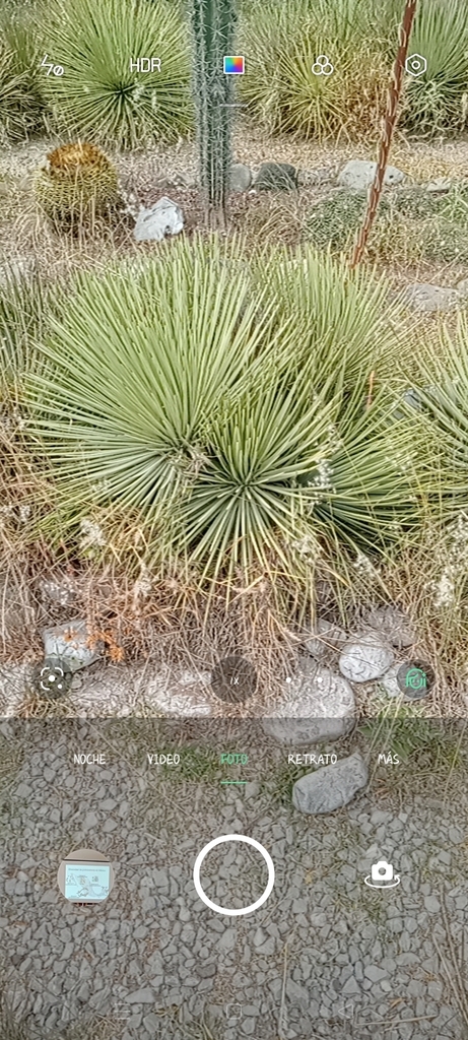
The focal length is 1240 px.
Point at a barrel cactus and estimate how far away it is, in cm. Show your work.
Position in the image: (77, 185)
Opposite edges: (64, 228), (89, 144)
Size in pixels = √((89 − 64)² + (228 − 144)²) = 88 px
Real size ≈ 32.3 cm
Distance from the camera = focal length × real size / size in pixels = 1240 × 32.3 / 88 = 455.1 cm
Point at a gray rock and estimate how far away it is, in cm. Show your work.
Position in the image: (312, 707)
Opposite edges: (268, 735), (348, 684)
Size in pixels = √((348 − 268)² + (735 − 684)²) = 95 px
Real size ≈ 22.9 cm
Distance from the camera = focal length × real size / size in pixels = 1240 × 22.9 / 95 = 298.9 cm
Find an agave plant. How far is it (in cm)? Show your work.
Position in the image: (221, 414)
Opposite edges: (50, 336), (412, 508)
Size in pixels = √((412 − 50)² + (508 − 336)²) = 401 px
Real size ≈ 104.3 cm
Distance from the camera = focal length × real size / size in pixels = 1240 × 104.3 / 401 = 322.5 cm
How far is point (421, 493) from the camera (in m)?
3.28
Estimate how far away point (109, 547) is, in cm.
318.8
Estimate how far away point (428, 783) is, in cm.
275.3
